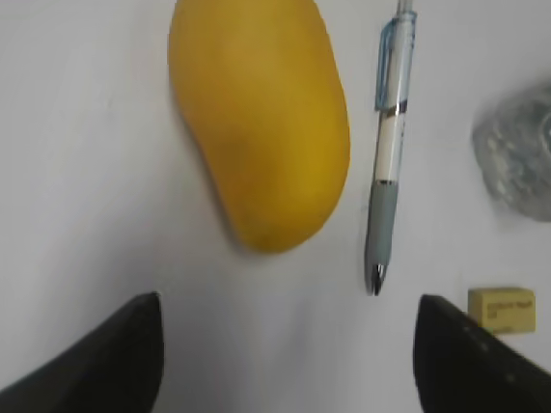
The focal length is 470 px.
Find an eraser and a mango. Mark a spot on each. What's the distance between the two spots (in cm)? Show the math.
Eraser: pixel (501, 310), depth ≈ 24.3 cm
Mango: pixel (262, 114), depth ≈ 16.7 cm
Difference across the image ≈ 14.7 cm
Depth difference = 24.3 - 16.7 = 7.6 cm
Distance = √(difference across the image² + depth difference²) = √(14.7² + 7.6²) = 16.5 cm
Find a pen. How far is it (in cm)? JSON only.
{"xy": [388, 151], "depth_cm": 22.8}
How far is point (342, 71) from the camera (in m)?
0.230
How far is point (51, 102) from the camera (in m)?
0.197
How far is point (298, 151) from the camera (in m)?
0.171
